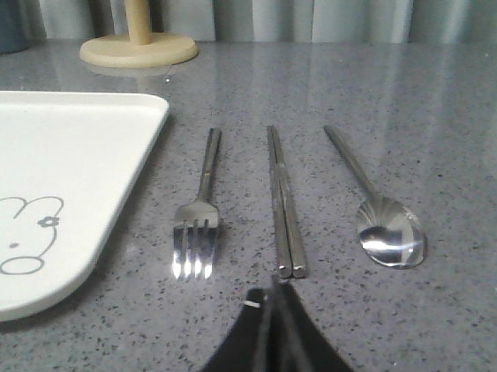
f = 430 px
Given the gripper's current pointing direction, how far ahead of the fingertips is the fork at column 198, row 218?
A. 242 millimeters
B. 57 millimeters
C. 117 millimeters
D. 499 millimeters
C
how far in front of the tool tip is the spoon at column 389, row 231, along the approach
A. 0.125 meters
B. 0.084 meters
A
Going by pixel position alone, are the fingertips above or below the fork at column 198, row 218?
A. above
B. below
B
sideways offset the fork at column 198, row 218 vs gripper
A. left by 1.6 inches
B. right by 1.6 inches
A
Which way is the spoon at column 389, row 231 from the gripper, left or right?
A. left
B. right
B
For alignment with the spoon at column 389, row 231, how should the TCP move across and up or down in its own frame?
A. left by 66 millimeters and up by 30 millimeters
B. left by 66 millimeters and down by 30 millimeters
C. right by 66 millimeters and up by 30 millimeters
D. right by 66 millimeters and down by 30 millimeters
D
